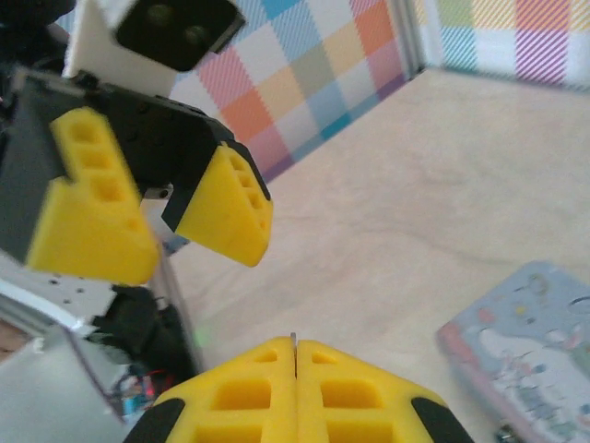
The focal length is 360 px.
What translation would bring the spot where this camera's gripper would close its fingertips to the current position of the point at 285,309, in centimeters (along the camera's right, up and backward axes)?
(-0.9, -9.0, -43.0)

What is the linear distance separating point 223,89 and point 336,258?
0.411 metres

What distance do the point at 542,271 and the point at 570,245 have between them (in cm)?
12.3

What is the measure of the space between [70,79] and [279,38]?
64.5 centimetres

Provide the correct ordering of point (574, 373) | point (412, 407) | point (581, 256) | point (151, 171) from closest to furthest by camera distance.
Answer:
point (412, 407) → point (151, 171) → point (574, 373) → point (581, 256)

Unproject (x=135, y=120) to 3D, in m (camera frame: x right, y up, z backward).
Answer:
(-0.072, 0.048, -0.167)

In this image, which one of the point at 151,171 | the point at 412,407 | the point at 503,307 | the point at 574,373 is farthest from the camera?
the point at 503,307

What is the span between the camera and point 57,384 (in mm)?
600

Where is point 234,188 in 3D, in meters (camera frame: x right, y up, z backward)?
(-0.028, 0.017, -0.182)

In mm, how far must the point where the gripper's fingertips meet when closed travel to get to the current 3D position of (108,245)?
69

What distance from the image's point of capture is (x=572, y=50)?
1.851 feet

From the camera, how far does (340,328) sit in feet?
1.524

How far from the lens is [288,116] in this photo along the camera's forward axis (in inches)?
31.58

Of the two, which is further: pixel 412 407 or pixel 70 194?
pixel 70 194

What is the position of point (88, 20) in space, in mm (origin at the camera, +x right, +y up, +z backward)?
(-80, 80, -143)

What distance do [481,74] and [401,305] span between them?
1.841 feet

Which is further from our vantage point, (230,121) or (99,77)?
(230,121)

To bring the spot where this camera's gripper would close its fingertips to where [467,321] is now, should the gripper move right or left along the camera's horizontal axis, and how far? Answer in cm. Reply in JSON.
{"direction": "right", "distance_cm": 15.9}

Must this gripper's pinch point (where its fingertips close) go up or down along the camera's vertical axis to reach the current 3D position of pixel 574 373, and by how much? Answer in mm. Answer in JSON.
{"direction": "down", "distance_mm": 77}

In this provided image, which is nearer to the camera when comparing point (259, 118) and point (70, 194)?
point (70, 194)

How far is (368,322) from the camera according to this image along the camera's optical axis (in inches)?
17.82

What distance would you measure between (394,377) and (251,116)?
2.445ft

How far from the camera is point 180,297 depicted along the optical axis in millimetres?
640

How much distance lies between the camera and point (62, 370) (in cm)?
61.7

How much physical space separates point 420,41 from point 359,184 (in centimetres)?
43.8

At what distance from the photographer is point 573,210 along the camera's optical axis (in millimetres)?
435

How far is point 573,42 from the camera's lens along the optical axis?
0.557m
